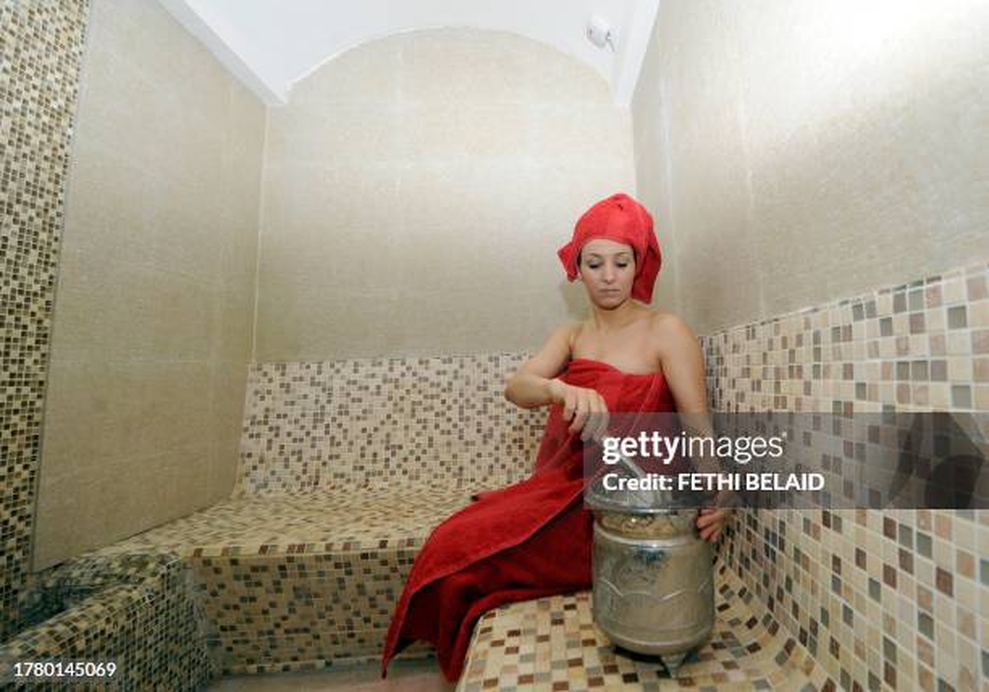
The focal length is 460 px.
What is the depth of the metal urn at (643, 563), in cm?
68.8
